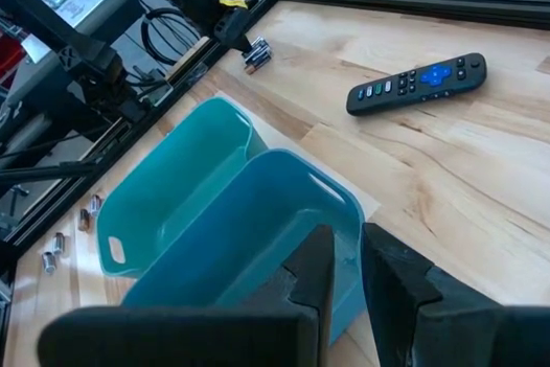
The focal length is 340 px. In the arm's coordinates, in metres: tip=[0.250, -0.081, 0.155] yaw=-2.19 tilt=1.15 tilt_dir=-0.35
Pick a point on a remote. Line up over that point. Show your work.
Remote: pixel (455, 75)
Spot straight below the gripper: (455, 354)
Error right in the image ≈ 0.067 m
Error up in the image ≈ 0.227 m
Image right, in the arm's axes = (cos(yaw), sin(yaw)) = (cos(-2.19), sin(-2.19)) = (-0.580, -0.814)
Image up, in the arm's axes = (-sin(yaw), cos(yaw)) = (0.814, -0.580)
Move = error right × image right + error up × image up = 0.067 × (-0.580, -0.814) + 0.227 × (0.814, -0.580) = (0.146, -0.186) m
New position = tip + move = (0.250, -0.081) + (0.146, -0.186) = (0.396, -0.267) m
Length of the move = √(0.146² + (-0.186)²) = 0.236 m
Lined up before the move (within 0.02 m)? 0.236 ≥ 0.02, so no
